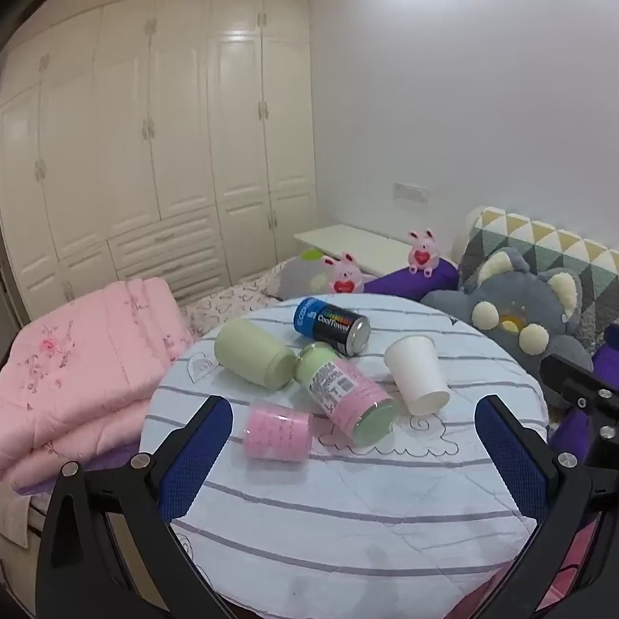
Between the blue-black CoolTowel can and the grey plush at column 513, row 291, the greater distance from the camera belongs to the grey plush.
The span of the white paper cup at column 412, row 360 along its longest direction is 4 in.
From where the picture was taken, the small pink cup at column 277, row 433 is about 10 in away.
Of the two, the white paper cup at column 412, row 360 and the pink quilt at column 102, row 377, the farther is the pink quilt.
